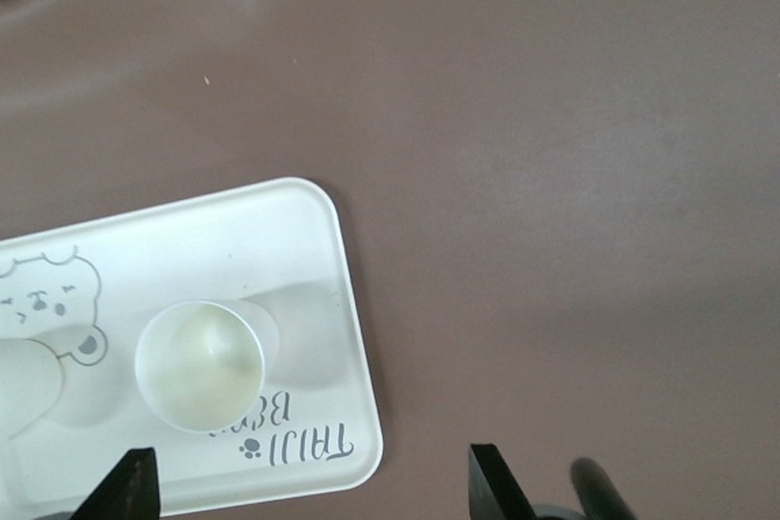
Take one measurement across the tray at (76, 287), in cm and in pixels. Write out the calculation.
Actual size ≈ 22.4 cm
Edge pixels: (127, 214), (193, 510)
Apparent size = √((193 - 127)² + (510 - 214)²) = 303 px
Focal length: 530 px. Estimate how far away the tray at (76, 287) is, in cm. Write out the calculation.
Distance = focal length · actual size / apparent size = 530 · 22.4 / 303 = 39.2 cm
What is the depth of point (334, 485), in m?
0.37
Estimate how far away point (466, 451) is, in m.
0.37
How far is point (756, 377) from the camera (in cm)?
34.7
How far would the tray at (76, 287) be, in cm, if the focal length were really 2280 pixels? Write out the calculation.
Distance = focal length · actual size / apparent size = 2280 · 22.4 / 303 = 168.6 cm
